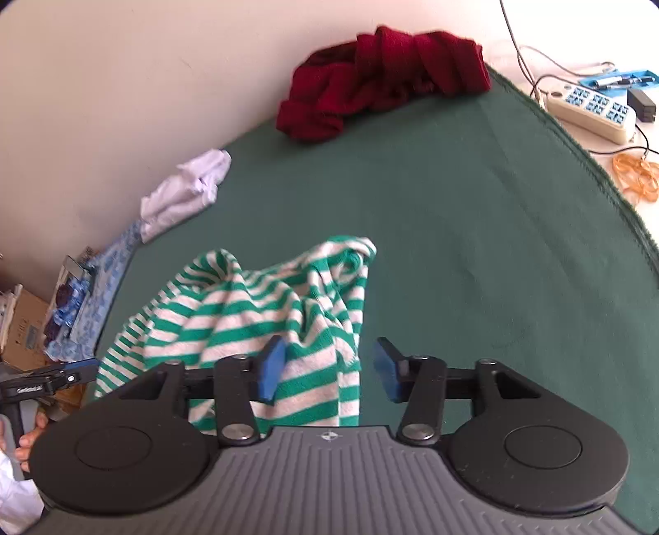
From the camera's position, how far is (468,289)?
7.96 inches

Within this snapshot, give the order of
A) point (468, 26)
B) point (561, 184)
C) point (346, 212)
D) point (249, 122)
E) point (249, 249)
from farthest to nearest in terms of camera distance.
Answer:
point (249, 122)
point (468, 26)
point (249, 249)
point (346, 212)
point (561, 184)

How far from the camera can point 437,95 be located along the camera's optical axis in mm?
356

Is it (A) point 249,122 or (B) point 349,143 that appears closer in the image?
(B) point 349,143

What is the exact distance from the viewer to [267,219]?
0.381 meters

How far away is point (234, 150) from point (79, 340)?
24.67 inches

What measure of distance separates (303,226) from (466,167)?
183 millimetres

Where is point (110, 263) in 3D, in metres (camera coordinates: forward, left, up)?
(0.729, 0.631, 0.012)

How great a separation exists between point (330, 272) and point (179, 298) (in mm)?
121

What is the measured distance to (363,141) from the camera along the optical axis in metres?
0.372

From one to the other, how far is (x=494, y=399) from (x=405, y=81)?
428 millimetres

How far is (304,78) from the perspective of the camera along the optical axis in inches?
18.16

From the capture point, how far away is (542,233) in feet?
0.623

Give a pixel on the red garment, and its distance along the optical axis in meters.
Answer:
[383, 83], 0.377 meters

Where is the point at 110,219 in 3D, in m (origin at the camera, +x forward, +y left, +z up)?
(0.873, 0.765, 0.170)

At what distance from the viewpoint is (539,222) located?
19.6 cm

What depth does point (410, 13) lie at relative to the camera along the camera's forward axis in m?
0.434

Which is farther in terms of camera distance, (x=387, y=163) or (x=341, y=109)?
(x=341, y=109)
